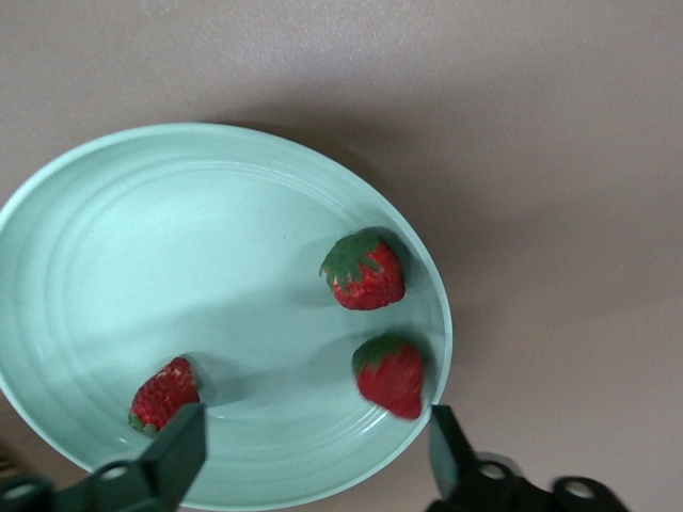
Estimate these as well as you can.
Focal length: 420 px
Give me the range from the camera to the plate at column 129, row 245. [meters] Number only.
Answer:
0.179
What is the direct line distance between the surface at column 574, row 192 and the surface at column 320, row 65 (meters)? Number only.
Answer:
0.121
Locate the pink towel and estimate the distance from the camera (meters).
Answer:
not in frame
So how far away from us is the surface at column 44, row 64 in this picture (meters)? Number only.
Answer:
0.154
